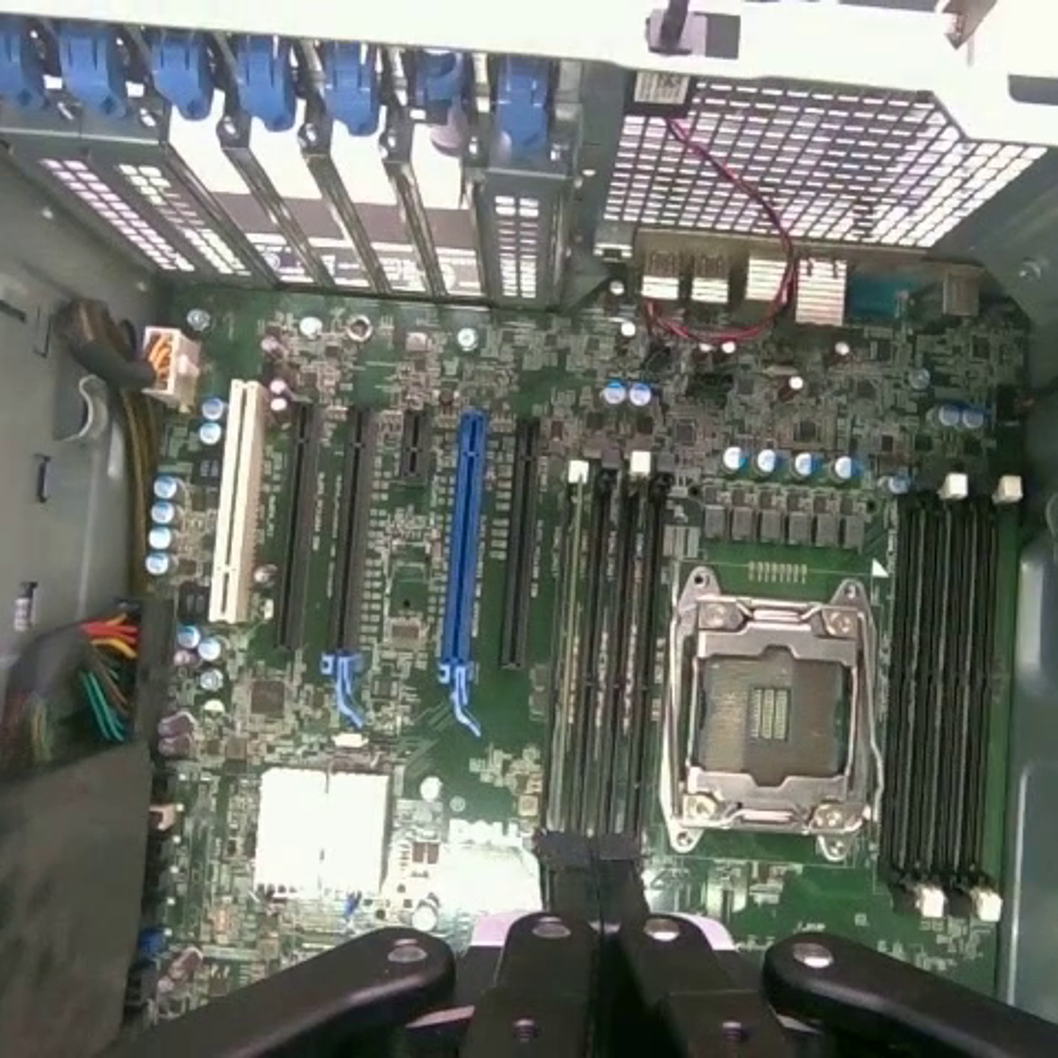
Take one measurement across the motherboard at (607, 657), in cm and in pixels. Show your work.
Actual span ≈ 30.4 cm
Edges: (176, 652), (1011, 662)
Apparent span = √((1011 − 176)² + (662 − 652)²) = 835 px
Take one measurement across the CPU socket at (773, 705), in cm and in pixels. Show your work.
Actual span ≈ 8.3 cm
Edges: (766, 830), (779, 601)
Apparent span = √((779 − 766)² + (830 − 601)²) = 229 px
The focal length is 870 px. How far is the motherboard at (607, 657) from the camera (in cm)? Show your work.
Depth = focal length × actual span / apparent span = 870 × 30.4 / 835 = 31.7 cm
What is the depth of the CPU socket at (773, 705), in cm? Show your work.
Depth = focal length × actual span / apparent span = 870 × 8.3 / 229 = 31.5 cm
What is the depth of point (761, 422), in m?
0.325
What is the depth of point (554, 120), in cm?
21.0
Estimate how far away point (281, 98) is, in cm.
20.4
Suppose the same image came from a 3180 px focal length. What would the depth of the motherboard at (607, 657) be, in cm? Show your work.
Depth = focal length × actual span / apparent span = 3180 × 30.4 / 835 = 115.8 cm
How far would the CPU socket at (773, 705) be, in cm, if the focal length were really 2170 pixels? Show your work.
Depth = focal length × actual span / apparent span = 2170 × 8.3 / 229 = 78.7 cm
